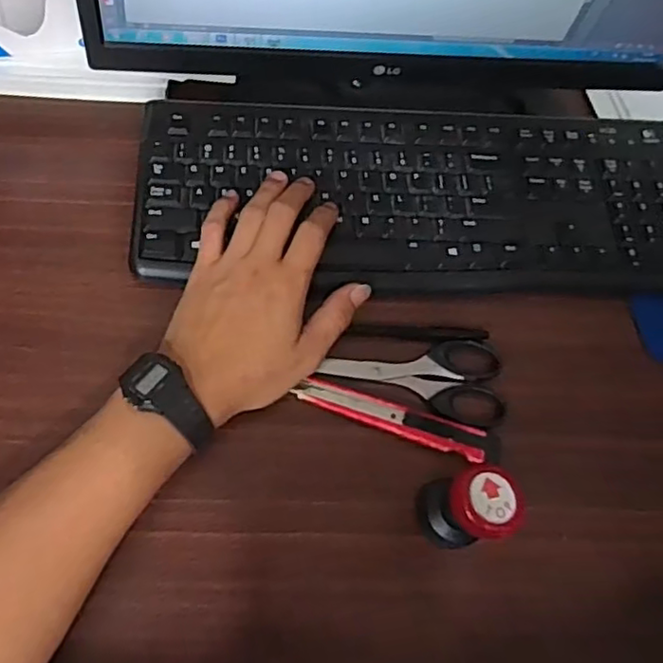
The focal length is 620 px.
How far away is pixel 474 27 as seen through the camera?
0.454 metres

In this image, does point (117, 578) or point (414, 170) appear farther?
point (414, 170)

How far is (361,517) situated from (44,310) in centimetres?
24.7

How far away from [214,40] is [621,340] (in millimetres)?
362

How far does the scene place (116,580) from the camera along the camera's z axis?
370 mm

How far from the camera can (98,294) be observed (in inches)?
16.80

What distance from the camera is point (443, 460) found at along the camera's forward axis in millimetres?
430

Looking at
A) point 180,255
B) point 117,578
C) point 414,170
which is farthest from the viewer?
point 414,170

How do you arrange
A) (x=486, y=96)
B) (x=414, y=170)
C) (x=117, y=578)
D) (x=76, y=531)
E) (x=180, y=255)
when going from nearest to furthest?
(x=76, y=531), (x=117, y=578), (x=180, y=255), (x=414, y=170), (x=486, y=96)

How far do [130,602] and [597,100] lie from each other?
0.559 metres

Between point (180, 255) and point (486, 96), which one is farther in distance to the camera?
point (486, 96)

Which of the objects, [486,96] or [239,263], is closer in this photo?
[239,263]

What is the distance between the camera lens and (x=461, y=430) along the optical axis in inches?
17.06

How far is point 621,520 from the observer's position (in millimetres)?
454

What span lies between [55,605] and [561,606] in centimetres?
28.7

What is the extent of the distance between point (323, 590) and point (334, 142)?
11.88 inches

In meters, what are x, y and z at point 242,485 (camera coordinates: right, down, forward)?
(-0.059, 0.089, 0.408)

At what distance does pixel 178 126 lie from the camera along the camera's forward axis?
453 mm

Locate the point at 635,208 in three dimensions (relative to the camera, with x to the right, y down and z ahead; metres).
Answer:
(0.231, -0.103, 0.512)

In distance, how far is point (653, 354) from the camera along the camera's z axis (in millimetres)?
496

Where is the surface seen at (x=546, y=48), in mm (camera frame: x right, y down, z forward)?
(153, -206, 440)

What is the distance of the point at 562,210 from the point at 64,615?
424 millimetres

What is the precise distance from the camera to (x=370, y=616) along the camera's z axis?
1.332 feet
